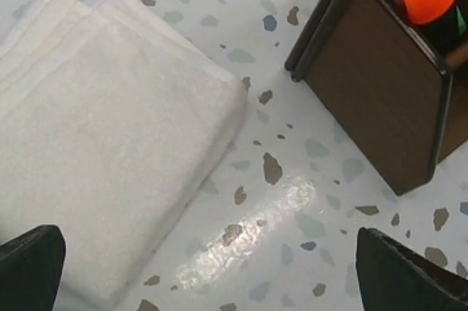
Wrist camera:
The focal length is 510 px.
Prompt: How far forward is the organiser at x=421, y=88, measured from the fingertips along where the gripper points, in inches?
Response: Around 5.5 in forward.

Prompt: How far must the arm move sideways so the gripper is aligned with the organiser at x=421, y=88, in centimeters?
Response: Around 11.6 cm right.

